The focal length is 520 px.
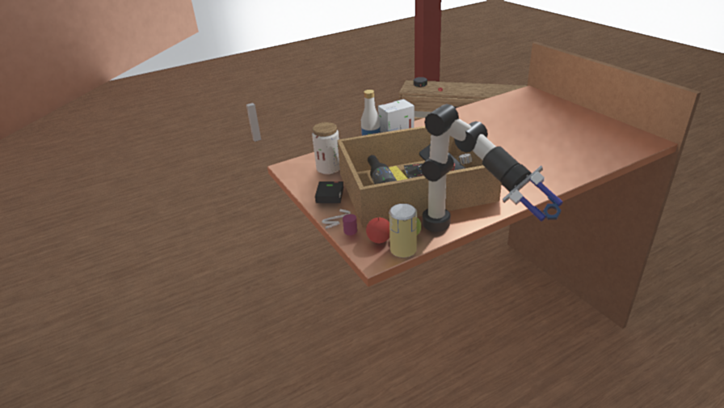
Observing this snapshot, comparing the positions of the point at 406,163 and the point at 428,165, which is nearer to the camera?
the point at 428,165

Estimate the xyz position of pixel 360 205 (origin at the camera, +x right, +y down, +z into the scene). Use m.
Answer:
(-0.003, 0.003, 1.366)

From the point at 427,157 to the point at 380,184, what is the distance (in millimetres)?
265

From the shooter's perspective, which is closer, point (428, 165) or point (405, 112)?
point (428, 165)

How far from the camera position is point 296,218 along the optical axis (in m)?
2.95

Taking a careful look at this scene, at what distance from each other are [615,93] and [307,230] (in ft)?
5.43

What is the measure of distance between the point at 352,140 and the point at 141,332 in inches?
55.10

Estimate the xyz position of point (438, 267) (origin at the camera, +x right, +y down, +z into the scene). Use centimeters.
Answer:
(37.2, 30.9, 252.7)

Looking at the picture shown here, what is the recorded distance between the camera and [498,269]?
2488 mm

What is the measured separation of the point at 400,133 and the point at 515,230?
3.906 ft

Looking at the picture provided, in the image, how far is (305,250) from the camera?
106.17 inches

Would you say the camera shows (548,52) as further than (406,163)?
Yes

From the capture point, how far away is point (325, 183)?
1.55 metres

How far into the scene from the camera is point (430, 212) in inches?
53.36

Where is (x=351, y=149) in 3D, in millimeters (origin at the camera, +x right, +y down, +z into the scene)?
(-34, -168, 1593)

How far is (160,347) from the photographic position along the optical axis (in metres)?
2.20

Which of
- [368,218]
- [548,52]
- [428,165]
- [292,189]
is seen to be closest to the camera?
[428,165]

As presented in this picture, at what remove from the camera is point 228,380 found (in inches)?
80.28

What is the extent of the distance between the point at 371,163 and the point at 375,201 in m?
0.23

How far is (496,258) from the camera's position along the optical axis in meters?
2.56

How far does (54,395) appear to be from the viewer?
2.03 meters

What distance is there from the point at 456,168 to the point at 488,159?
33.3 centimetres

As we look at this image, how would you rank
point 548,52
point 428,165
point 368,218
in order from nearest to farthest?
1. point 428,165
2. point 368,218
3. point 548,52
